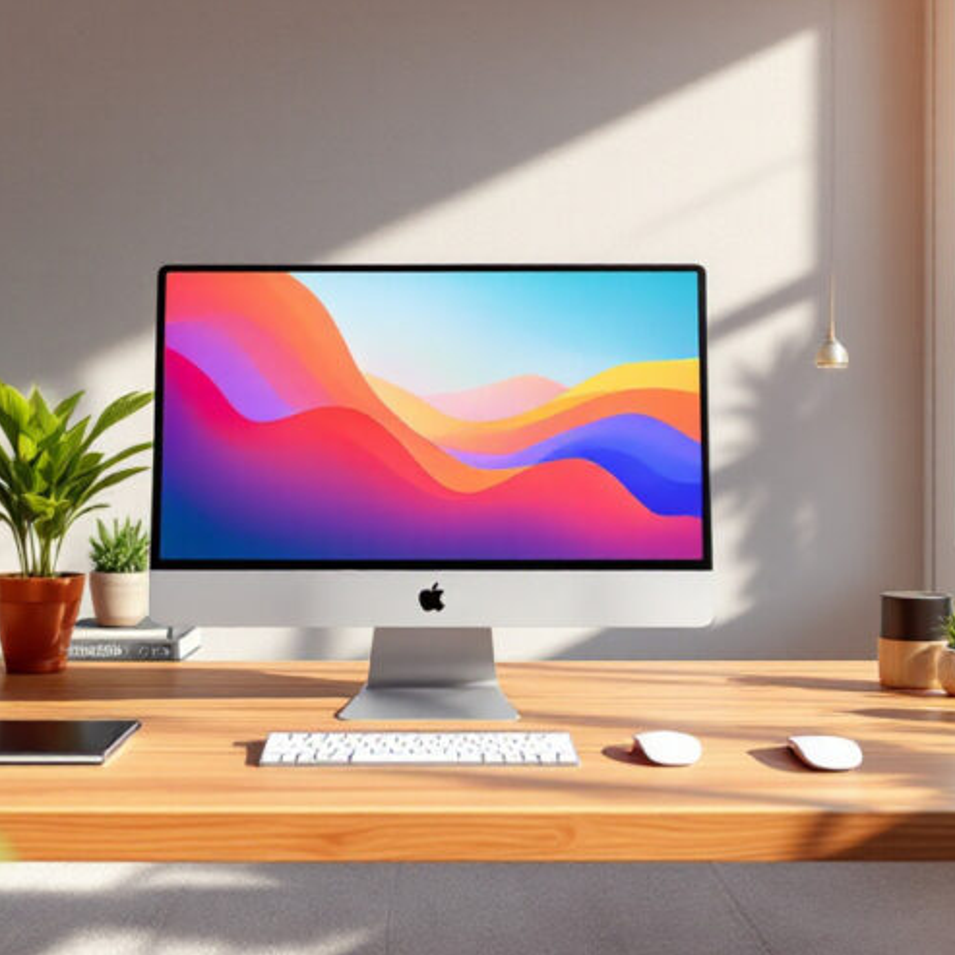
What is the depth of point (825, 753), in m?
1.595
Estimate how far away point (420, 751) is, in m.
1.625
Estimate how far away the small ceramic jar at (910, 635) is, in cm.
207.2
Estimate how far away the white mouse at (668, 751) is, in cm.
161.1
